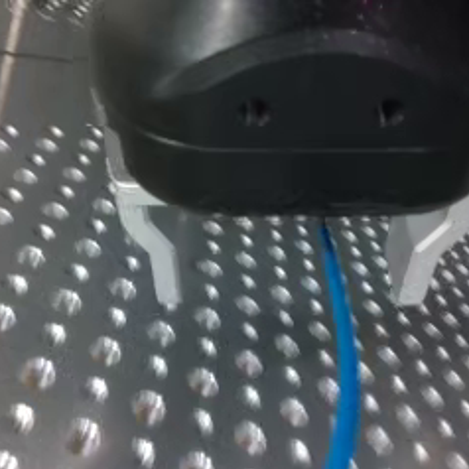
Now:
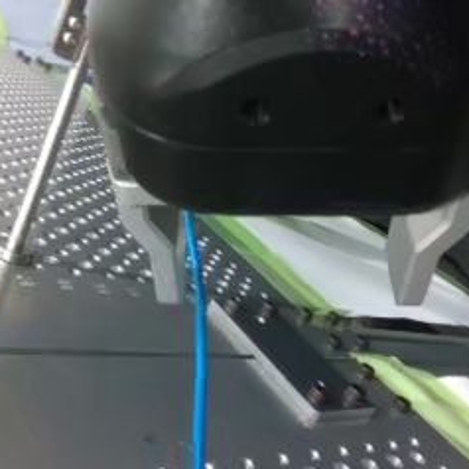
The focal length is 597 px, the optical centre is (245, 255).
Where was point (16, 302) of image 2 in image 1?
[48, 32]
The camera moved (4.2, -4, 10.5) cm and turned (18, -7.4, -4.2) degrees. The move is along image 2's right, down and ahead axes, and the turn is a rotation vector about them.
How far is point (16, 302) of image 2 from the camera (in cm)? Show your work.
Match in image 1: (48, 32)
Lens distortion: small
Corrected for the turn = (48, 32) rotated by (-18, 7.4, 4.2) degrees = (149, 223)
Disparity in x = 149 - 16 = 133 px
Pixels from centre = 149 - 245 = -96 px
Depth = (focal length * move right - pixels from centre * move ahead) / disparity = (597 * 4.2 - (-96) * 10.5) / 133 = (2507.4 - (-1008)) / 133 = 3515.4 / 133 = 26.4 cm
